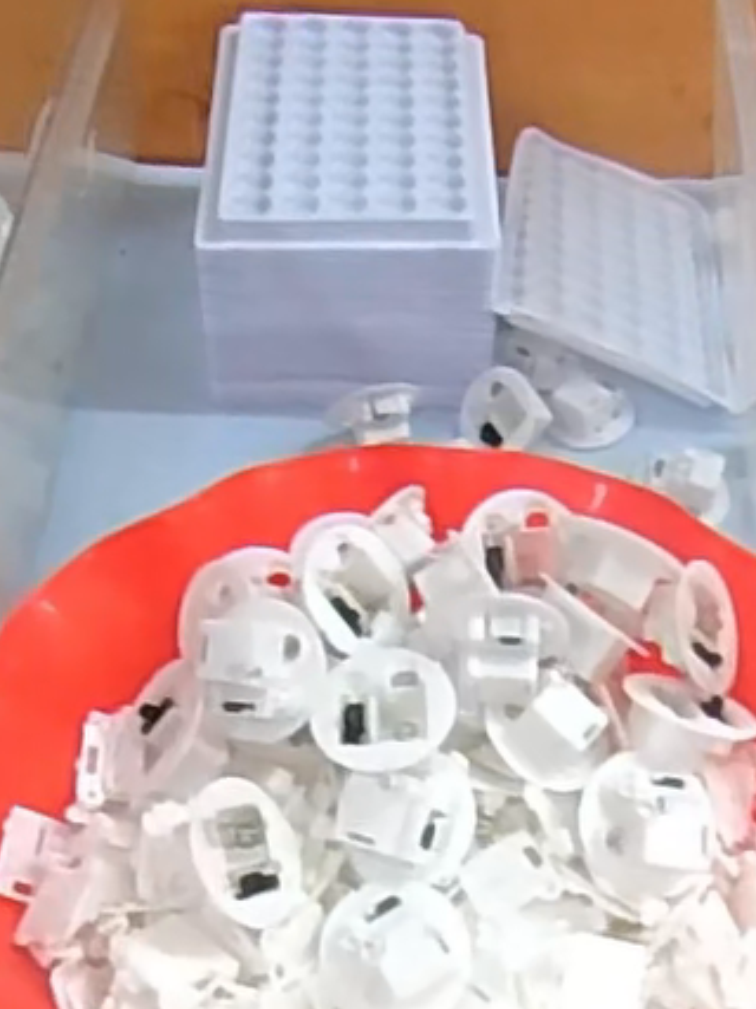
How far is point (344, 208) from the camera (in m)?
0.47
